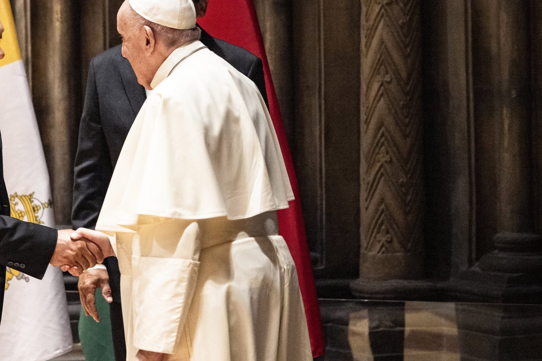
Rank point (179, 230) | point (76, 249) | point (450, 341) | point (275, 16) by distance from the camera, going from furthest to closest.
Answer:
point (275, 16), point (450, 341), point (76, 249), point (179, 230)

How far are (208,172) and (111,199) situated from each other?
30cm

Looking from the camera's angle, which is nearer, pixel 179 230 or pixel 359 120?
pixel 179 230

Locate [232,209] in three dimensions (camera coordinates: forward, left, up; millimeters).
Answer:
(2180, 81, -61)

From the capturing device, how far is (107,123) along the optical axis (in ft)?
9.47

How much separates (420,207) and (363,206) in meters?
0.23

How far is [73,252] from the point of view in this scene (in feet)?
8.33

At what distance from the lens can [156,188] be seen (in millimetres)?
2082

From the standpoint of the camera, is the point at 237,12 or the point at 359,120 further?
the point at 359,120

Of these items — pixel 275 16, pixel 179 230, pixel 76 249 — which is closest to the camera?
pixel 179 230

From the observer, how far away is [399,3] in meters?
4.13

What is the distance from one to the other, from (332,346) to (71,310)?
4.36 ft

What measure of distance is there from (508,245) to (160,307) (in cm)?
233

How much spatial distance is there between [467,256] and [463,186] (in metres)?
0.28

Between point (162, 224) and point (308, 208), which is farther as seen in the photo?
point (308, 208)

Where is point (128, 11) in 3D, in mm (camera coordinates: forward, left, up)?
(2253, 317, 377)

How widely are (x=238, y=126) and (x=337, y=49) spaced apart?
2188 mm

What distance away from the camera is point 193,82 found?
216 cm

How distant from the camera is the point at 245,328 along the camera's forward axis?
2174mm

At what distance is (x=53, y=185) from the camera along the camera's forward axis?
4514 mm

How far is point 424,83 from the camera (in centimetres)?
428

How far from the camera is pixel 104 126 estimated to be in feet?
9.50

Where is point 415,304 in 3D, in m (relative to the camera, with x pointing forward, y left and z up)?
(3.01, -0.41, -0.35)
